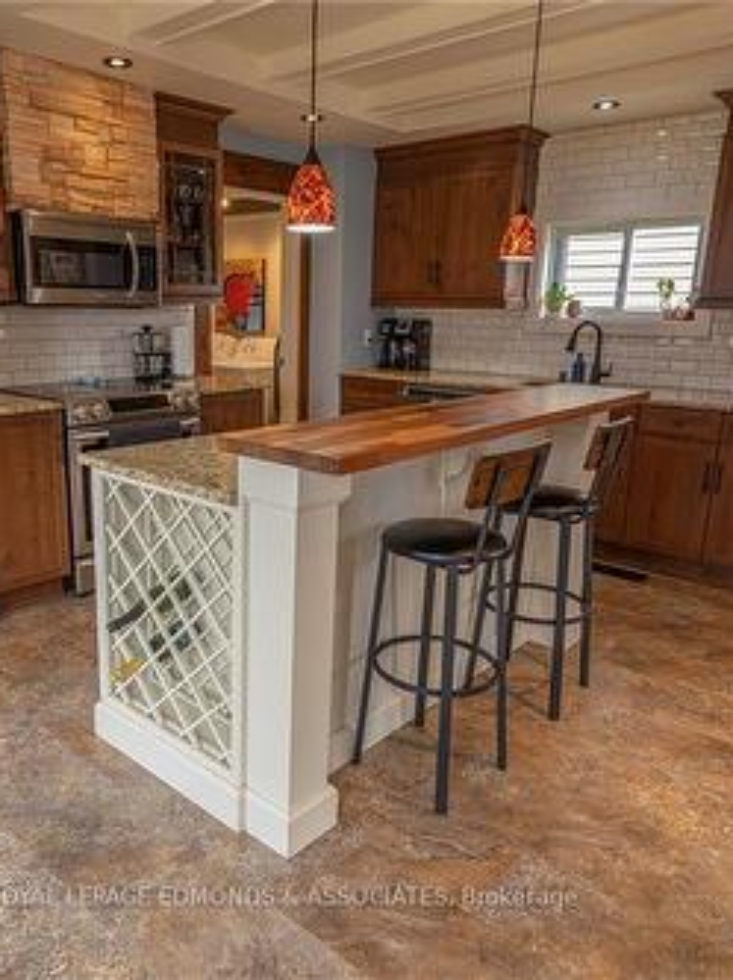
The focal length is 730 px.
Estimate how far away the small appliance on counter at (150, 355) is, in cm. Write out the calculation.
Edge pixels: (149, 324), (151, 386)
Actual span ≈ 37.7 cm
Span in the image = √((151 − 149)² + (386 − 324)²) = 62 px
Depth = focal length × actual span ÷ span in the image = 730 × 37.7 ÷ 62 = 443.9 cm
